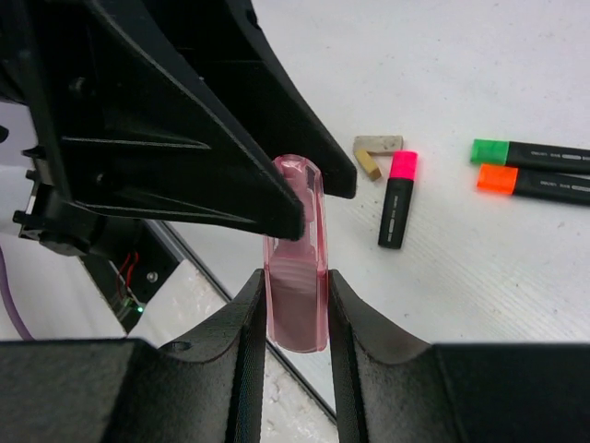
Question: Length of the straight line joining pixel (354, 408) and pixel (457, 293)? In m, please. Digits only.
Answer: 0.289

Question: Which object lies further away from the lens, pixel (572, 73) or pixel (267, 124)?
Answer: pixel (572, 73)

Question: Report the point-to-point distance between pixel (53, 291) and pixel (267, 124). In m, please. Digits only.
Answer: 0.551

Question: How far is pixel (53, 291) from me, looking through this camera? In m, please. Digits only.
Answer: 0.533

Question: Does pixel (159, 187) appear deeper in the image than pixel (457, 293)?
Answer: No.

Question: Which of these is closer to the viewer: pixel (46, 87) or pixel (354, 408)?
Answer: pixel (354, 408)

